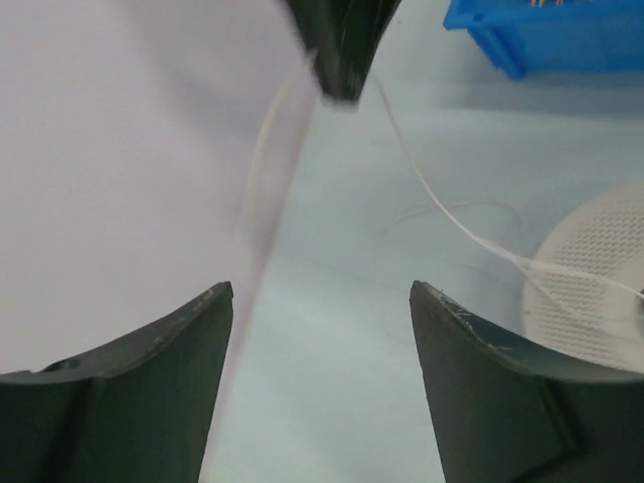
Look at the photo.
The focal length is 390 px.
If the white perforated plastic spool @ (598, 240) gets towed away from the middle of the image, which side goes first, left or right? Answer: right
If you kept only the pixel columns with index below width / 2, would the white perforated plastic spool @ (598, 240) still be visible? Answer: no
